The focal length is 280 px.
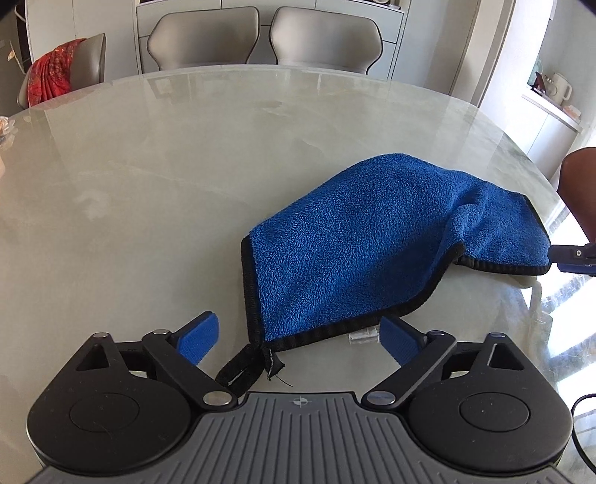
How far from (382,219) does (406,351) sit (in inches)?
4.89

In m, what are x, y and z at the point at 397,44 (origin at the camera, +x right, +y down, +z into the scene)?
(0.481, -1.009, 1.024)

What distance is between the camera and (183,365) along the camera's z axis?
74 millimetres

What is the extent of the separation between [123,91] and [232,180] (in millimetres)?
394

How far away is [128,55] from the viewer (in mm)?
922

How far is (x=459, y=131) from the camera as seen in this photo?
1.326ft

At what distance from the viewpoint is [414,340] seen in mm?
98

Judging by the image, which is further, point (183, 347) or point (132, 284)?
point (132, 284)

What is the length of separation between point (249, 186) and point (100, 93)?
470mm

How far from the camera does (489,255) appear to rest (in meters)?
0.218

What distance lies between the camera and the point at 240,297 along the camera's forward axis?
18.3cm

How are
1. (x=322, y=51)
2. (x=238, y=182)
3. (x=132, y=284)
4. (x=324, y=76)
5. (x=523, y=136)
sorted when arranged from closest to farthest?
1. (x=132, y=284)
2. (x=238, y=182)
3. (x=324, y=76)
4. (x=322, y=51)
5. (x=523, y=136)

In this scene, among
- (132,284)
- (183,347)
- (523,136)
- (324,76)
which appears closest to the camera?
(183,347)

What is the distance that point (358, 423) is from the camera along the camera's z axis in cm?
5.2

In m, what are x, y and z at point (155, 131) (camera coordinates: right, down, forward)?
(-0.184, -0.154, 0.301)

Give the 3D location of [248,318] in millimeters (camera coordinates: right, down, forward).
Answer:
(-29, 39, 159)

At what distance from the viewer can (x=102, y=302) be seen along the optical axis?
16.3 centimetres

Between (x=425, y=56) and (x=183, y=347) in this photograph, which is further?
(x=425, y=56)

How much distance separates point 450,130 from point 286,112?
0.922 feet

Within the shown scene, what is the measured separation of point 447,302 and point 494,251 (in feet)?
0.283

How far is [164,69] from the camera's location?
2.847 ft

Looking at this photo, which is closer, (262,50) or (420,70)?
(262,50)

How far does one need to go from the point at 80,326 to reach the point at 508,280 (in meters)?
0.363
